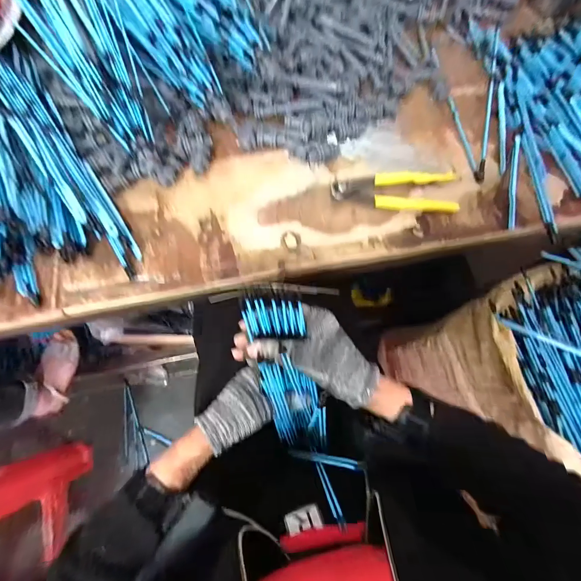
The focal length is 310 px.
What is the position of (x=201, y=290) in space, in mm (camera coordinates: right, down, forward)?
(-108, 0, 375)

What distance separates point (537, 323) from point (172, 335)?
0.880 m

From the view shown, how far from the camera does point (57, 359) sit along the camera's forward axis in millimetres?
893

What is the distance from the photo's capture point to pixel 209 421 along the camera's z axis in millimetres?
335

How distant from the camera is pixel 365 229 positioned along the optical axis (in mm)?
399

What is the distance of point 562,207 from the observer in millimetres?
421

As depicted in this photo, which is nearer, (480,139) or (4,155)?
(4,155)

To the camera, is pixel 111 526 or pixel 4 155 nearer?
pixel 111 526

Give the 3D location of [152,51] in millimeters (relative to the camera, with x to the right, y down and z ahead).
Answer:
(-182, -314, 408)

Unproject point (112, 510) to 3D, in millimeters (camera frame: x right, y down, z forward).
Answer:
(-170, 210, 297)

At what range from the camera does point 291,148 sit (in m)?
0.421

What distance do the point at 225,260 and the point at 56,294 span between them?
20.1 centimetres

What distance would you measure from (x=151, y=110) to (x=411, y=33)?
42.6cm

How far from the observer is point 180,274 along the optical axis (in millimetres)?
376

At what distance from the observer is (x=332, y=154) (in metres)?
0.419

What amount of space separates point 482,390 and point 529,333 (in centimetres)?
13.7

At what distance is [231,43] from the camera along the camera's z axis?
401mm

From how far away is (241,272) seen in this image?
1.245ft

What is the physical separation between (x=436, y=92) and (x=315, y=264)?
0.319 metres

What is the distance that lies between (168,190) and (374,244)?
27.9 cm

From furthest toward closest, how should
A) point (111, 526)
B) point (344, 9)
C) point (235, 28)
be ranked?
point (344, 9) → point (235, 28) → point (111, 526)

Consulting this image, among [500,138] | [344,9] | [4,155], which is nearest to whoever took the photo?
[4,155]

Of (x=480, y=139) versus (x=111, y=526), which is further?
(x=480, y=139)
